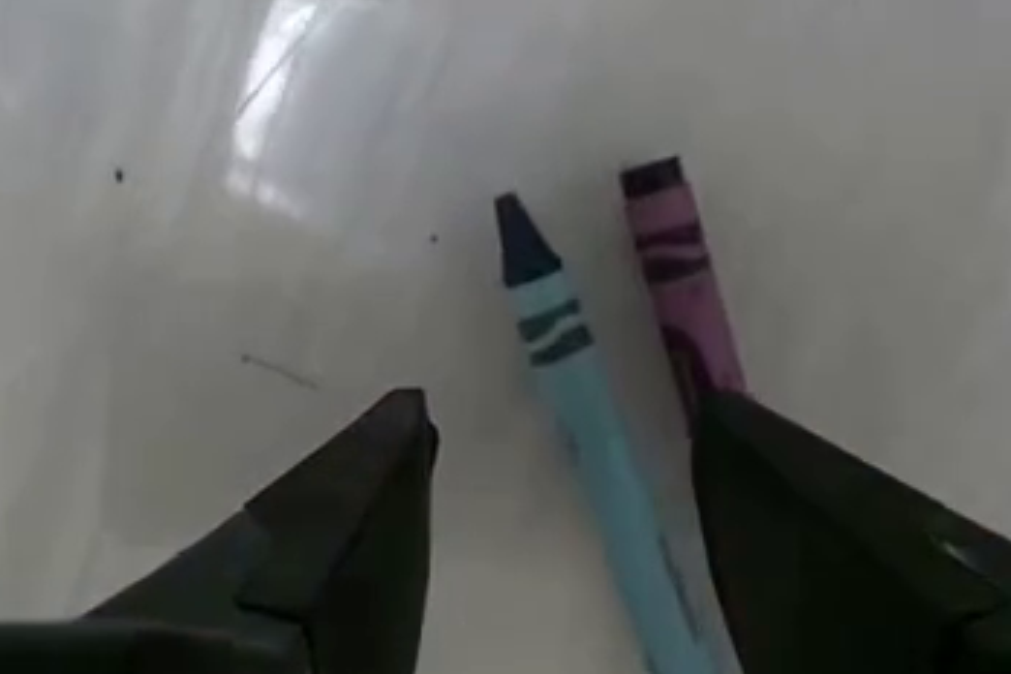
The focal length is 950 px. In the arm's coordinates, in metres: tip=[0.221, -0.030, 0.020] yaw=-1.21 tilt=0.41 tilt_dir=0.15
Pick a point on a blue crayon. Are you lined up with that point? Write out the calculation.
Blue crayon: pixel (611, 472)
Spot straight below the gripper: (554, 430)
Gap right in the image ≈ 0.007 m
Gap up in the image ≈ -0.005 m
Image right, in the arm's axes = (cos(yaw), sin(yaw)) = (cos(-1.21), sin(-1.21)) = (0.353, -0.936)
Image up, in the arm's axes = (-sin(yaw), cos(yaw)) = (0.936, 0.353)
Move = gap right × image right + gap up × image up = 0.007 × (0.353, -0.936) + (-0.005) × (0.936, 0.353) = (-0.002, -0.008) m
Goal = tip + move = (0.221, -0.030) + (-0.002, -0.008) = (0.219, -0.038) m
Length of the move = √((-0.002)² + (-0.008)²) = 0.008 m
Lined up (within 0.02 m)? 0.008 < 0.02, so yes
